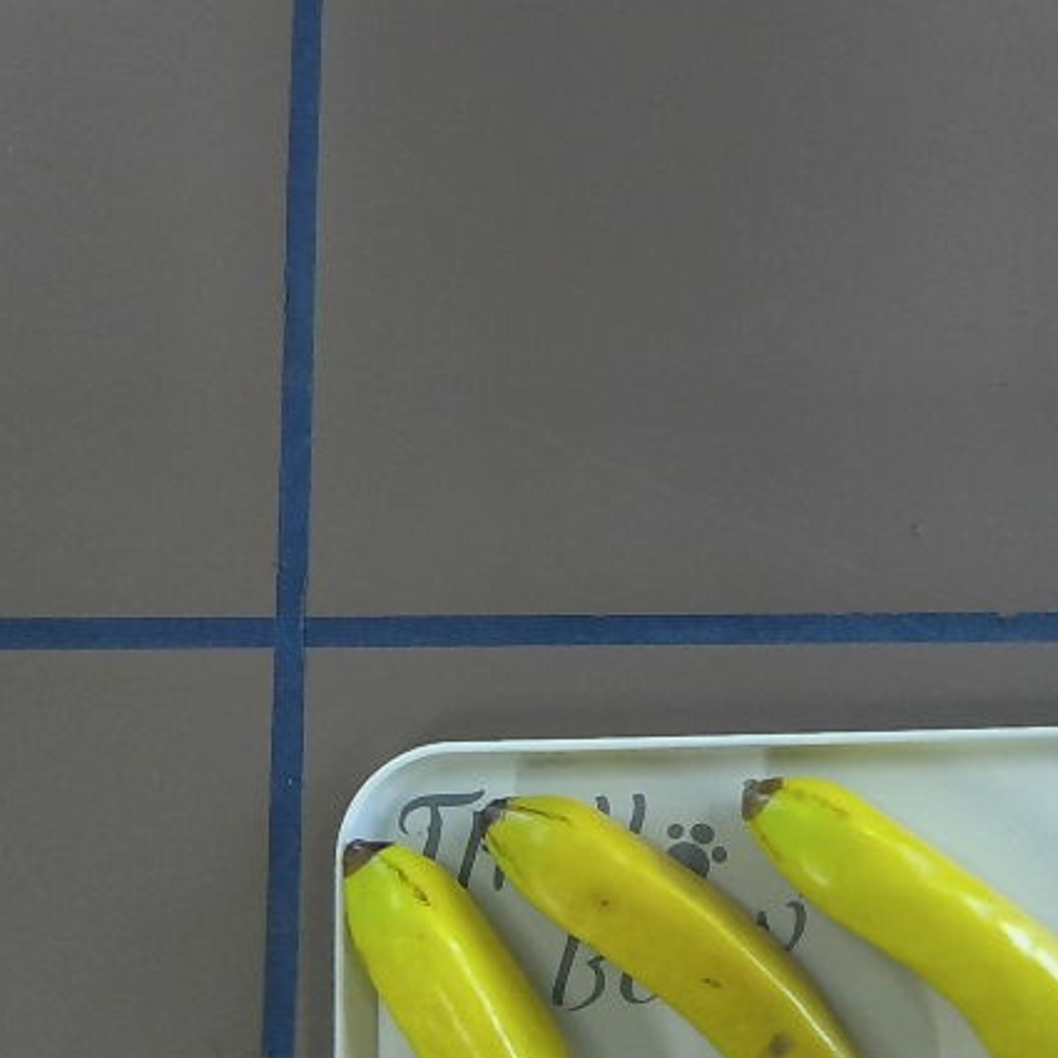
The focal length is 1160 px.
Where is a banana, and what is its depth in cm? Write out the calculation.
Position in the image: (1029, 997)
Opposite edges: (909, 966), (981, 883)
Apparent size = √((981 − 909)² + (966 − 883)²) = 110 px
Real size ≈ 3.3 cm
Distance = focal length × real size ÷ apparent size = 1160 × 3.3 ÷ 110 = 34.8 cm
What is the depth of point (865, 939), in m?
0.374
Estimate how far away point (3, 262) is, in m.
0.380
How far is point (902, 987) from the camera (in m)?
0.373
